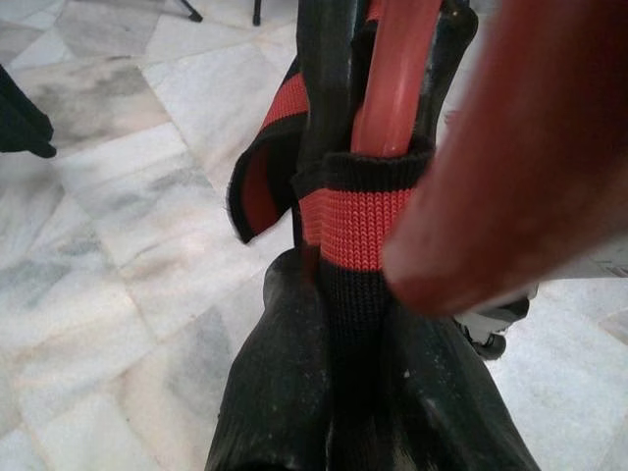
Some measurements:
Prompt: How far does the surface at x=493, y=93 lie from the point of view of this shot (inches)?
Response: Roughly 3.2 in from the viewpoint.

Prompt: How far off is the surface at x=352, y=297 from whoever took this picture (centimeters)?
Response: Estimated at 7.4 cm.

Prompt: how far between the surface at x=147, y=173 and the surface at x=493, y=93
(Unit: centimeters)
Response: I'd say 100.3 cm.

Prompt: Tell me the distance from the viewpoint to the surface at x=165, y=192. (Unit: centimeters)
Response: Close to 94.2 cm.

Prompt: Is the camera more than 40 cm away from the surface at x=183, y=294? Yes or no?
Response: yes

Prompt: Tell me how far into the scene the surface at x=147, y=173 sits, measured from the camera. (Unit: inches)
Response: The camera is 38.1 in from the surface at x=147, y=173.

